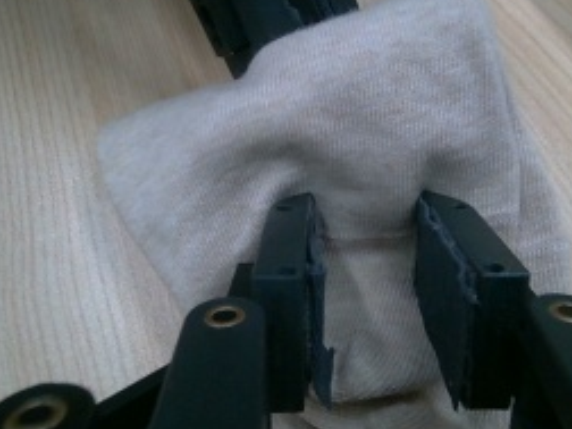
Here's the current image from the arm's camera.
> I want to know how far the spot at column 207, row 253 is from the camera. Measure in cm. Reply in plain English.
It's about 8.6 centimetres away.
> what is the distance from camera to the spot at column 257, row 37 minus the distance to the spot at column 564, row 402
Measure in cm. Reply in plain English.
I'd say 5.3 centimetres.
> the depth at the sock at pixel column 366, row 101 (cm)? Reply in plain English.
Maybe 7.9 centimetres.
